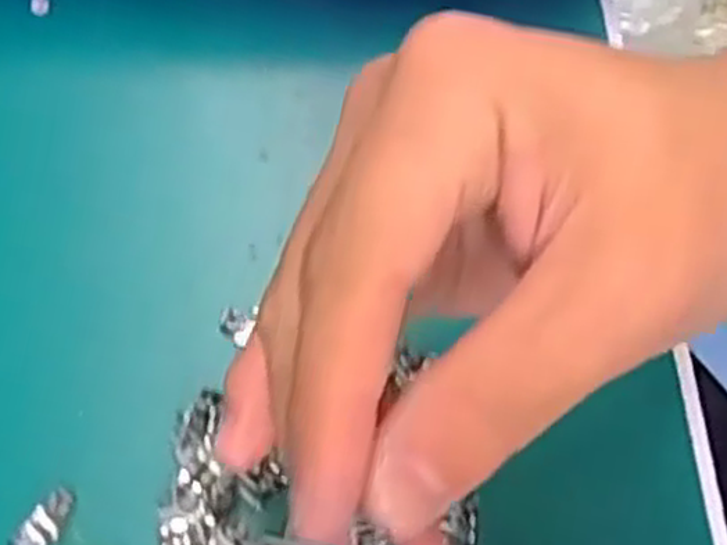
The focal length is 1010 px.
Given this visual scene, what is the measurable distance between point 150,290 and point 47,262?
3.9cm

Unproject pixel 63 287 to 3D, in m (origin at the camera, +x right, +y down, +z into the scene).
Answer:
(-0.112, 0.006, 0.377)

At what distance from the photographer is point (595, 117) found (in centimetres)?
18.1

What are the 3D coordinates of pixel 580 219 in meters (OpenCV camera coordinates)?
(0.038, -0.009, 0.178)

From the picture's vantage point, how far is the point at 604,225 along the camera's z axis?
0.582 feet

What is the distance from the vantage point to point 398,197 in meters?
0.17

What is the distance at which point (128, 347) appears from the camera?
0.38 m

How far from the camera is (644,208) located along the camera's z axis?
0.18 m

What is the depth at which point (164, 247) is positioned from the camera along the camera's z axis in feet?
1.27

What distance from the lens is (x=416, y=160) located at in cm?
17.0

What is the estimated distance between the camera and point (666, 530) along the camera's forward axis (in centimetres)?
35.3

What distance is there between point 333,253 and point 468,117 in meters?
0.03

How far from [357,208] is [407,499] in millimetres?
50

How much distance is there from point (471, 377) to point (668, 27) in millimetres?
757

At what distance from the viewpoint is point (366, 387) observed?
0.545 ft

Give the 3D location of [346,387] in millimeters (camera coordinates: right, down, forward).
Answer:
(-3, 19, 166)
